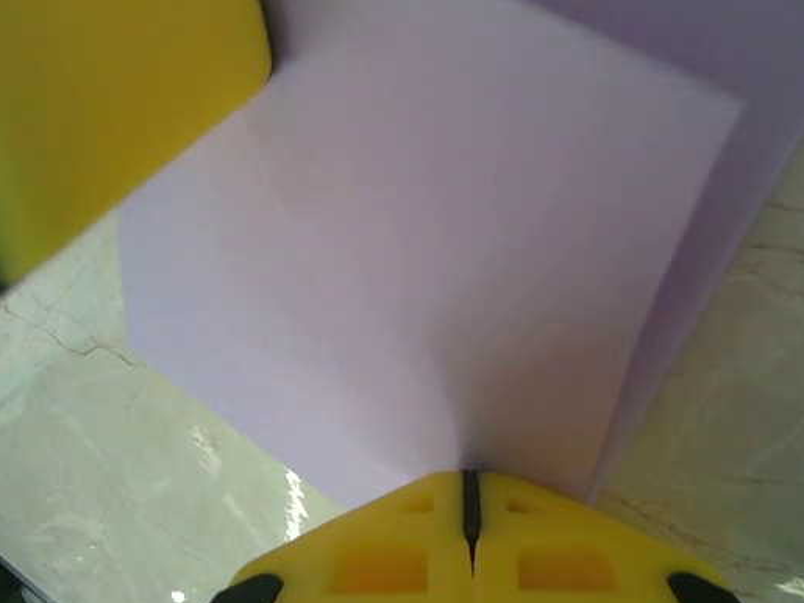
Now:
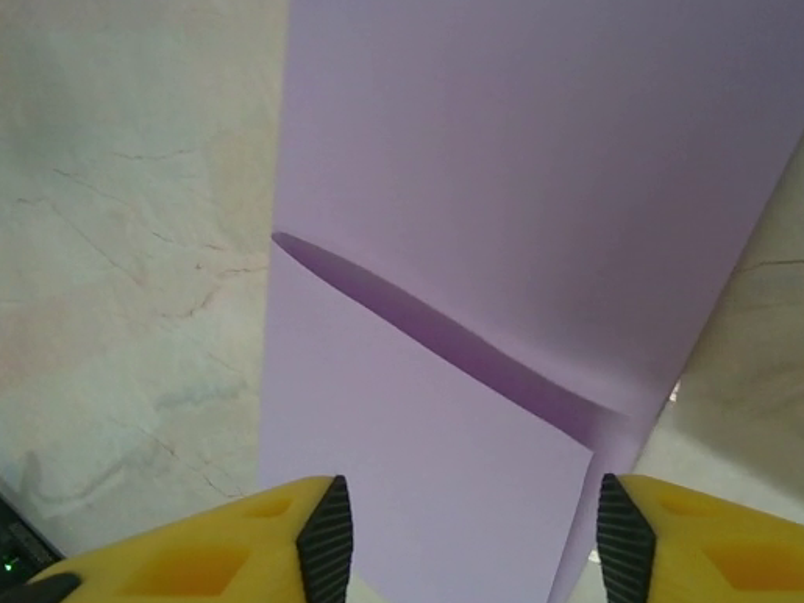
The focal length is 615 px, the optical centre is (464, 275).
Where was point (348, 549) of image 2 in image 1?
on the gripper
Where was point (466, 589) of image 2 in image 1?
[424, 410]
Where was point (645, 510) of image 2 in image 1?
on the gripper
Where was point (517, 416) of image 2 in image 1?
[505, 15]
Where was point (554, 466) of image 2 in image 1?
[581, 103]
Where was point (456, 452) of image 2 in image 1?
[395, 146]
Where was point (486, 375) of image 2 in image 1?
out of view
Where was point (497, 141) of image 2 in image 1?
out of view
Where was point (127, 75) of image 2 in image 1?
out of view
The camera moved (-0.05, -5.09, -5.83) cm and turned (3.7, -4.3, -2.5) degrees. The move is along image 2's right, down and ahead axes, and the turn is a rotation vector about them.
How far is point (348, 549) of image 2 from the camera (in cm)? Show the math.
Match in image 1: it moves with the camera, so can't triangulate
Depth ≈ 9.3 cm
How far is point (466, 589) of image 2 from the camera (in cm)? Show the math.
Match in image 1: (424, 410)
Lens distortion: small
Without the rotation = (424, 410) rotated by (-3.7, 4.3, 2.5) degrees = (463, 451)
Shift in y = 451 - 589 = -138 px
Pixels from centre = 451 - 275 = 176 px
Depth = (focal length * move down - pixels from centre * move ahead) / shift = (615 * (-5.09) - 176 * (-5.83)) / (-138) = (-3130.35 - (-1026.08)) / (-138) = -2104.27 / (-138) = 15.2 cm
